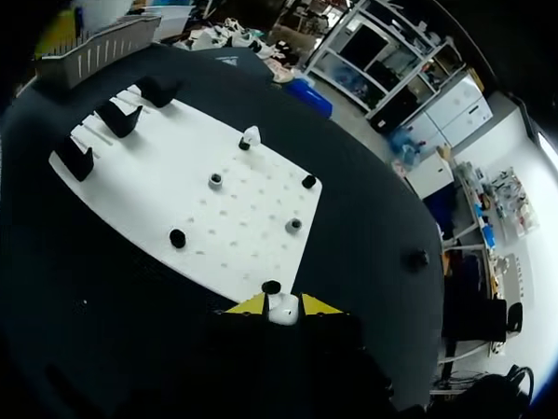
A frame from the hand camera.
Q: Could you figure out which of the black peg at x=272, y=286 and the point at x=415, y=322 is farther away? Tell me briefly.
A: I'd go with the point at x=415, y=322.
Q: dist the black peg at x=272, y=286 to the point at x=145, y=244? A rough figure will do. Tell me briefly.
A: 103 mm
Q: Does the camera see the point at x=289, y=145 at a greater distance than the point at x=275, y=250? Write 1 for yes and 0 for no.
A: 1
